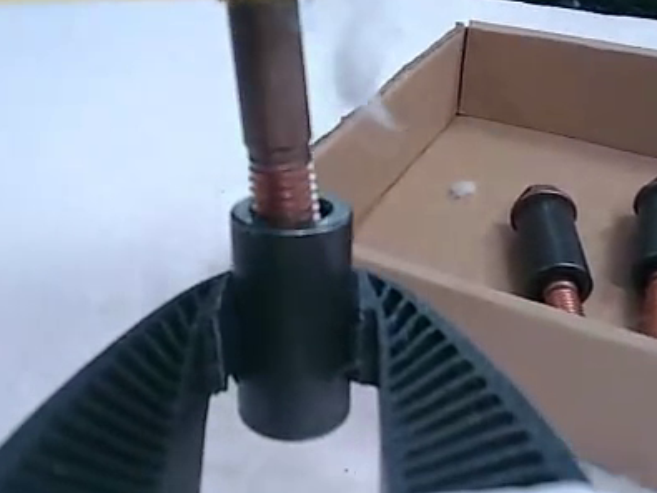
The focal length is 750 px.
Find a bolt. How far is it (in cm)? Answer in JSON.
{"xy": [558, 277], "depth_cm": 21.2}
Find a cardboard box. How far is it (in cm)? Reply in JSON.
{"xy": [503, 109], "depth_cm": 30.6}
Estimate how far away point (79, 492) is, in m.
0.083
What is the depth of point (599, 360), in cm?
16.2
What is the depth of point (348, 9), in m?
0.475
